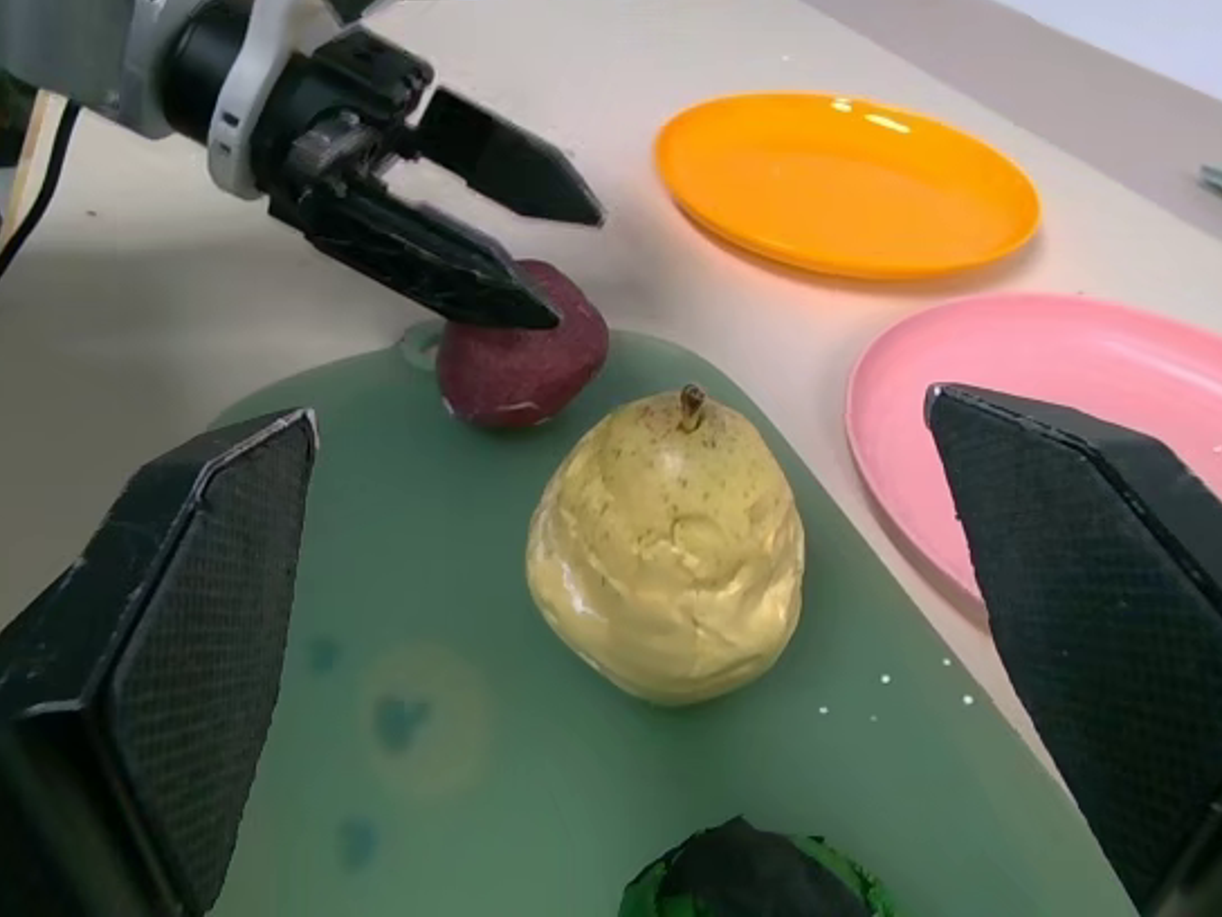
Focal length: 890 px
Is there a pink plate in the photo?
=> Yes, on the right
From this photo, how wide is the yellow mound at <666, 545>, in centimeters? Use a full sentence.
=> For the yellow mound at <666, 545>, the width is 7.0 centimeters.
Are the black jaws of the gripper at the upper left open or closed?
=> Open
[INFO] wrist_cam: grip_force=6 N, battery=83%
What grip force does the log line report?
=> The log line reports a grip force of 6 N.
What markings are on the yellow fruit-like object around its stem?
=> Small brown specks
